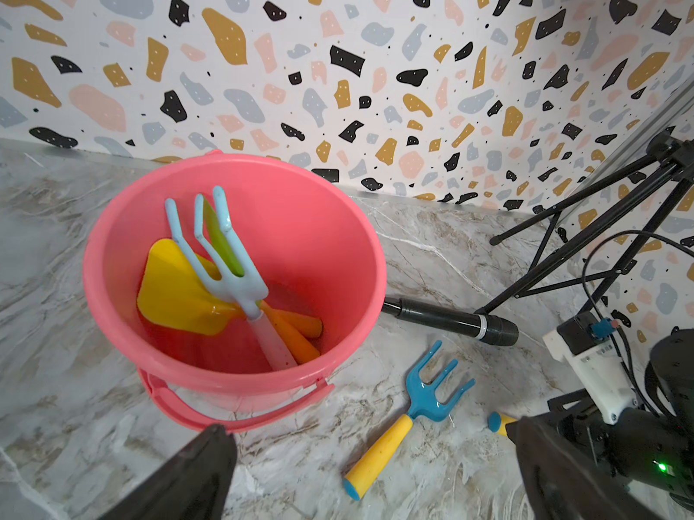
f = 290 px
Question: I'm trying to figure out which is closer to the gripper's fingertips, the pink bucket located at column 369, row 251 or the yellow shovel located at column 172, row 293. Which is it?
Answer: pink bucket

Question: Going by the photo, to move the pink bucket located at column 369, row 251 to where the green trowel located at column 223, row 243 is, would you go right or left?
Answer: left

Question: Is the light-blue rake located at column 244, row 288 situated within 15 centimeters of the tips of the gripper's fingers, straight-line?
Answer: no

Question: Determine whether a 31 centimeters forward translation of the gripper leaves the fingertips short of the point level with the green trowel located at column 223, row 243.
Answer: no

